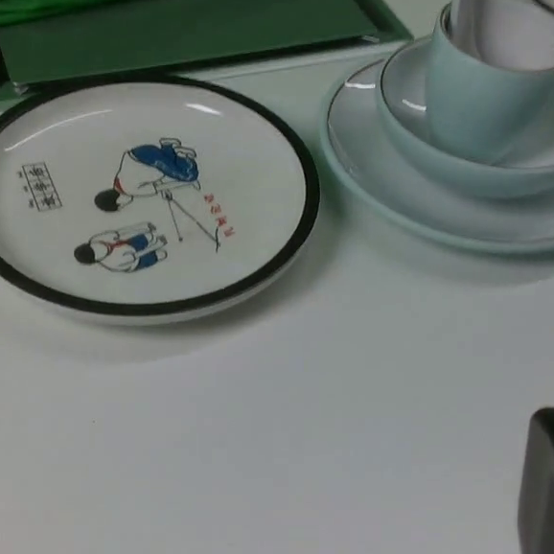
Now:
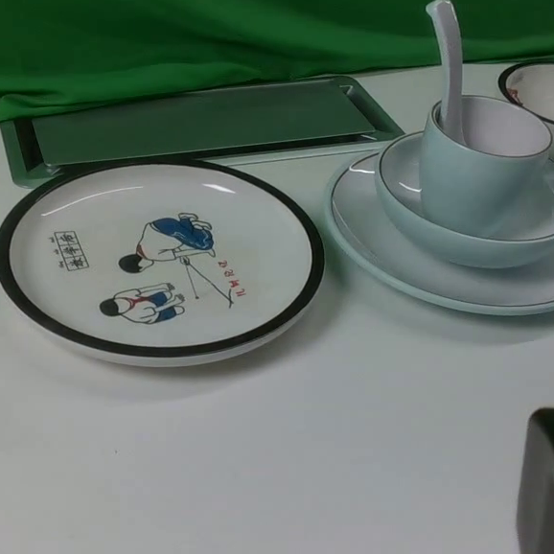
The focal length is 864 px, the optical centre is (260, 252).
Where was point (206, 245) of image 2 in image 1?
[190, 176]
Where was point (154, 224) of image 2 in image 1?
[133, 153]
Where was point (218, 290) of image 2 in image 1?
[203, 230]
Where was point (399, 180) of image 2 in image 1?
[402, 97]
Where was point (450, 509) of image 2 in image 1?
[455, 478]
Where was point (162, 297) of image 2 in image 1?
[142, 240]
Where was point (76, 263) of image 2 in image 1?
[47, 201]
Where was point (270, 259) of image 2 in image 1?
[261, 192]
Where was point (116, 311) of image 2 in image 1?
[92, 257]
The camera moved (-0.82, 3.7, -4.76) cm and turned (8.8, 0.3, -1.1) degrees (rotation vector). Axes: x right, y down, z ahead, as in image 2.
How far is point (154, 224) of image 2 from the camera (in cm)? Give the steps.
Match in image 1: (133, 153)
Lens distortion: small
With the camera's turn undone = (133, 153) rotated by (-8.8, -0.3, 1.1) degrees = (130, 284)
Parallax in y = 284 - 224 = 60 px
Pixels from centre = 284 - 252 = 32 px
Depth = (focal length · move down - pixels from centre · move ahead) / parallax = (864 · 3.7 - 32 · (-4.76)) / 60 = (3196.8 - (-152.32)) / 60 = 3349.12 / 60 = 55.8 cm
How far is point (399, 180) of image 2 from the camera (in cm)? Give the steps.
Match in image 1: (402, 97)
Lens distortion: small
With the camera's turn undone = (402, 97) rotated by (-8.8, -0.3, 1.1) degrees = (397, 234)
Parallax in y = 234 - 180 = 54 px
Pixels from centre = 234 - 252 = -18 px
Depth = (focal length · move down - pixels from centre · move ahead) / parallax = (864 · 3.7 - (-18) · (-4.76)) / 54 = (3196.8 - 85.68) / 54 = 3111.12 / 54 = 57.6 cm
